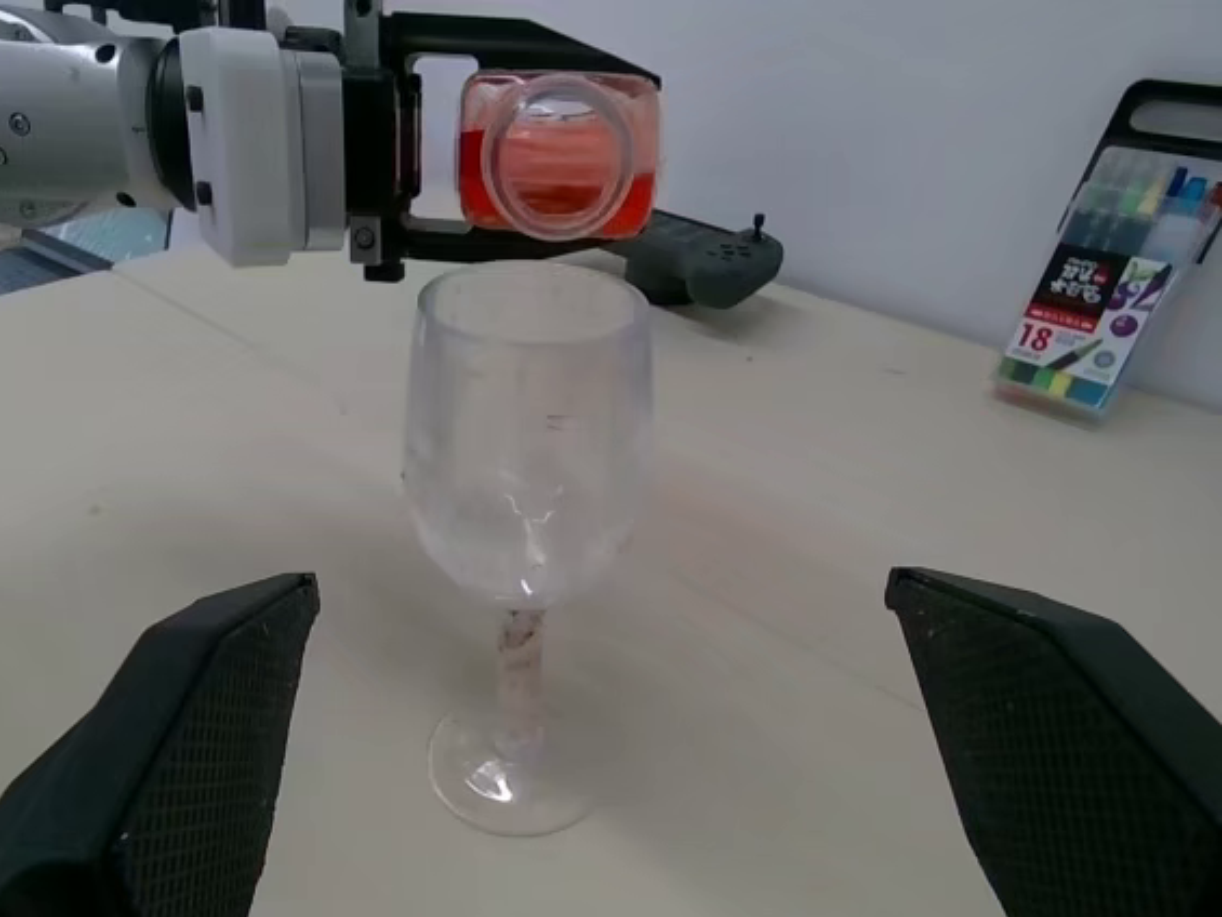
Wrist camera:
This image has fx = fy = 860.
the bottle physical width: 5.4 centimeters
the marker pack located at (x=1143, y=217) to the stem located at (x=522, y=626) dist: 48.4 centimeters
